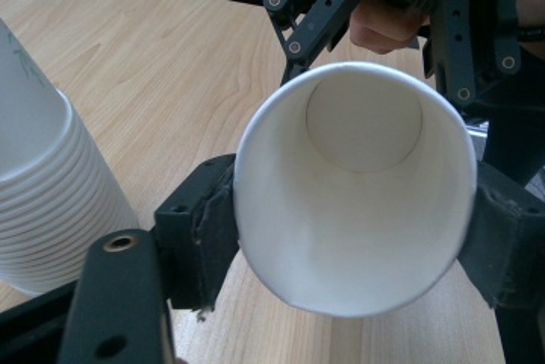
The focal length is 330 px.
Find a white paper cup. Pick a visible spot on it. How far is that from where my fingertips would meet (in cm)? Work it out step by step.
Where the fingertips would meet: pixel (350, 188), depth ~ 11.2 cm
White paper cup: pixel (355, 175), depth ~ 12.9 cm
Forward = object depth - fingertip depth = 12.9 - 11.2 = 1.7 cm
Right of the fingertips ~ 0.3 cm
Down from the fingertips ~ -0.5 cm
Distance = sqrt(forward**2 + right**2 + down**2) = sqrt(1.7**2 + 0.3**2 + (-0.5)**2) = 1.8 cm
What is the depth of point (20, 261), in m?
0.154
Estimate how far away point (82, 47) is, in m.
0.338
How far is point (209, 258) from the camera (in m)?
0.077
